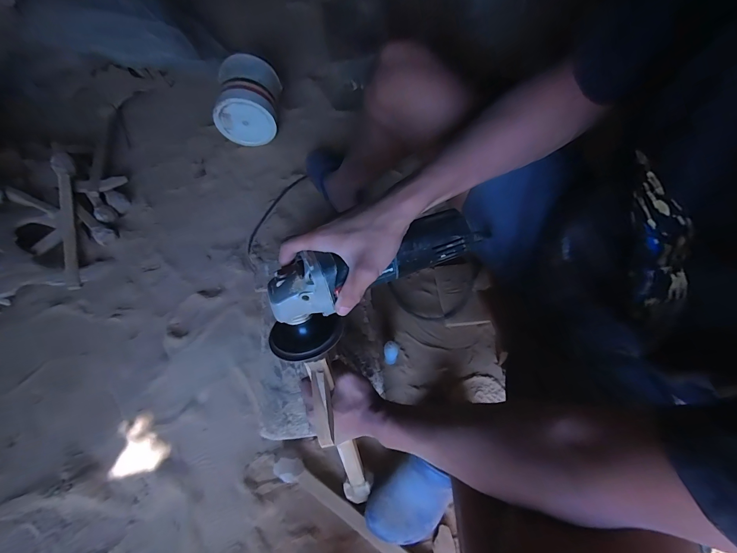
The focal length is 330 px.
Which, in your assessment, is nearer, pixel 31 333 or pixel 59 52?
pixel 31 333

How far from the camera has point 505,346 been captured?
52.5cm

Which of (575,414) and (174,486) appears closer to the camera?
(575,414)

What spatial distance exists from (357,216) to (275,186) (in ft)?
2.46

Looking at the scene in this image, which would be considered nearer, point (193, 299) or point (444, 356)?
point (444, 356)

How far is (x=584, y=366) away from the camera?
381mm

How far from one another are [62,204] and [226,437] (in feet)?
2.51

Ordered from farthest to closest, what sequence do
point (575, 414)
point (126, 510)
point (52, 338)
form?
point (52, 338) > point (126, 510) > point (575, 414)

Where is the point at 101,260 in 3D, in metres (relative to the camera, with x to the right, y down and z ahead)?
(-0.731, -0.045, 0.900)

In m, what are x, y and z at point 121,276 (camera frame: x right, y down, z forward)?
(-0.649, -0.001, 0.864)

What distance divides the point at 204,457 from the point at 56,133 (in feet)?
3.81

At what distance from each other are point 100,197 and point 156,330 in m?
0.46

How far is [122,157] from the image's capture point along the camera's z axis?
1.02m

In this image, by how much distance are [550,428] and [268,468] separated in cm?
58.7

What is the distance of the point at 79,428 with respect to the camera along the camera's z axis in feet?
2.31

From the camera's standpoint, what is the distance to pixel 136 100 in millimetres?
1087

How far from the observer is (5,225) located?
79.0 cm

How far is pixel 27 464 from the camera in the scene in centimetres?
67.2

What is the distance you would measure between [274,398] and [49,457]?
53.7cm

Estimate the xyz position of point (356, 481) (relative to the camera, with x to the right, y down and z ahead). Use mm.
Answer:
(-21, 353, 566)

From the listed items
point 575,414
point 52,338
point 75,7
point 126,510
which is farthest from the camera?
point 75,7

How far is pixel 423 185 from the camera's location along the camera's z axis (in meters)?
0.33

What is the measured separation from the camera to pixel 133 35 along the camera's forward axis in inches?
39.13
